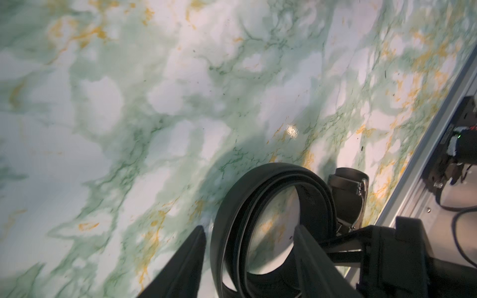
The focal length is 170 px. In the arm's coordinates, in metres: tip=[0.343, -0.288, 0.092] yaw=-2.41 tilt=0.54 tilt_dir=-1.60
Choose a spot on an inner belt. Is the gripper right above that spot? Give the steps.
Inner belt: pixel (247, 199)
Going straight down, the gripper lands at: (217, 188)
Error right in the picture ~ 0.016 m
Error up in the picture ~ 0.002 m
Picture right, in the arm's axes = (cos(yaw), sin(yaw)) = (cos(-2.41), sin(-2.41)) = (-0.744, -0.668)
Picture up, in the arm's axes = (-sin(yaw), cos(yaw)) = (0.668, -0.744)
Move = error right * picture right + error up * picture up = 0.016 * (-0.744, -0.668) + 0.002 * (0.668, -0.744) = (-0.011, -0.012) m
Target = tip + move = (0.343, -0.288) + (-0.011, -0.012) = (0.332, -0.300) m
Distance to move = sqrt((-0.011)**2 + (-0.012)**2) = 0.016 m
Lined up (within 0.02 m)? 0.016 < 0.02, so yes
